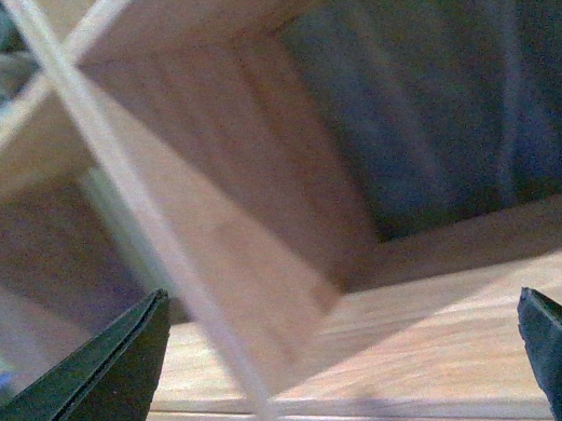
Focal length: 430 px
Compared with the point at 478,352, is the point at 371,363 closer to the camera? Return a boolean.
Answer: false
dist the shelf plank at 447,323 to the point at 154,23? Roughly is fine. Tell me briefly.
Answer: Roughly 37 cm.
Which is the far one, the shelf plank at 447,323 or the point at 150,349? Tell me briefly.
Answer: Looks like the shelf plank at 447,323.
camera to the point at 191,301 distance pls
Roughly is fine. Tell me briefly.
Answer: 38 cm, roughly.
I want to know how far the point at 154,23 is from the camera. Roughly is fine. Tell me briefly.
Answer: 36 cm.
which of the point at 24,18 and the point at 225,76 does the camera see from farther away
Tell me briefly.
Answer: The point at 225,76 lies farther out.
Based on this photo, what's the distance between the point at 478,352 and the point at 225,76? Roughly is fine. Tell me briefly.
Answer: About 38 cm.
